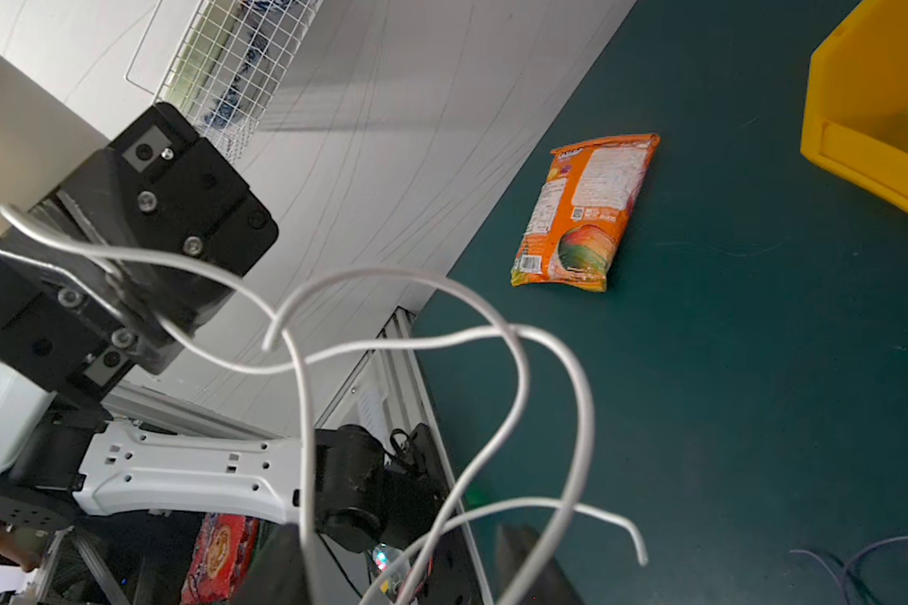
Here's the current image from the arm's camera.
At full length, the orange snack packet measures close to 14.9 cm.
